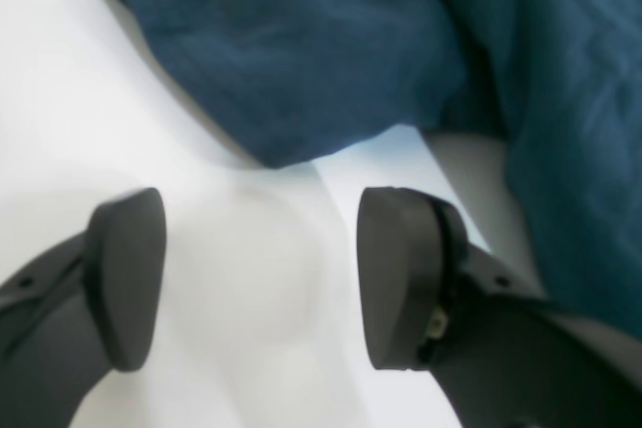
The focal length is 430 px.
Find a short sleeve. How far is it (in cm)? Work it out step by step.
Position in the image: (295, 56)
Edge pixels: (158, 60), (462, 60)
Span in pixels = 462 - 158 = 304 px
True span ≈ 9.1 cm
Distance from the camera = focal length * true span / span in pixels = 430 * 9.1 / 304 = 12.9 cm
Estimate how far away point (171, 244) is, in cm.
12.1
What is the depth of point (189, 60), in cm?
12.6
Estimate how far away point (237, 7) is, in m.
0.129
